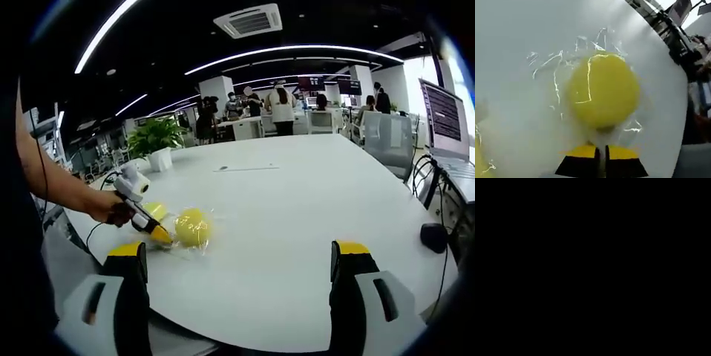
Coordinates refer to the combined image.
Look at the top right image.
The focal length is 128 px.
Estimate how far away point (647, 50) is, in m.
0.364
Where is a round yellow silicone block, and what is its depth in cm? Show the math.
Location: (603, 90)
Endpoints: (582, 62), (624, 121)
Apparent size = √((624 - 582)² + (121 - 62)²) = 72 px
Physical size ≈ 7.1 cm
Depth = focal length · physical size / apparent size = 128 · 7.1 / 72 = 12.6 cm
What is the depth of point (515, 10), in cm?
14.7
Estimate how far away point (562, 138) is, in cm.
11.2
